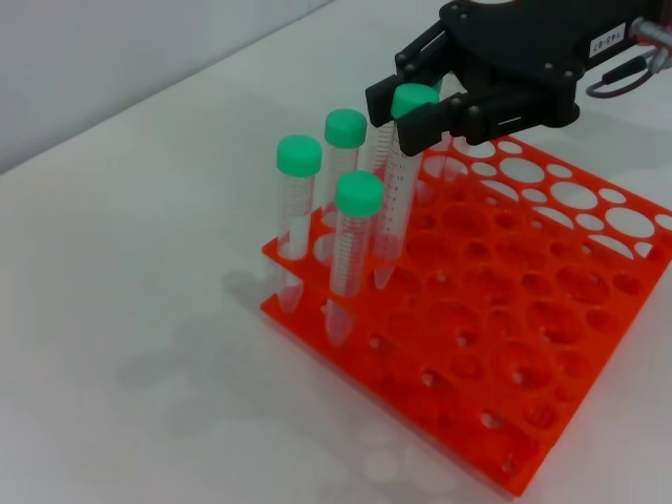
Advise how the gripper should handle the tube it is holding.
Grip it gently but firmly near the cap and keep it upright while moving it straight up or down.
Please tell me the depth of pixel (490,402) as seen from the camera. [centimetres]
28.9
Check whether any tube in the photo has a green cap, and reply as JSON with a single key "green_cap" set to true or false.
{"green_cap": true}
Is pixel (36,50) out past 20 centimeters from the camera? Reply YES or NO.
YES
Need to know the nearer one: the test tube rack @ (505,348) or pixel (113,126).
test tube rack @ (505,348)
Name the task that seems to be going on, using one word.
Racking
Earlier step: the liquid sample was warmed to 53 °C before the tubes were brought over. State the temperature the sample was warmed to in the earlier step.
53 °C
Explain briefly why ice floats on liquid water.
Ice floats because it is less dense than liquid water.
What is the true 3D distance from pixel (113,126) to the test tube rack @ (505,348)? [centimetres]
32.9
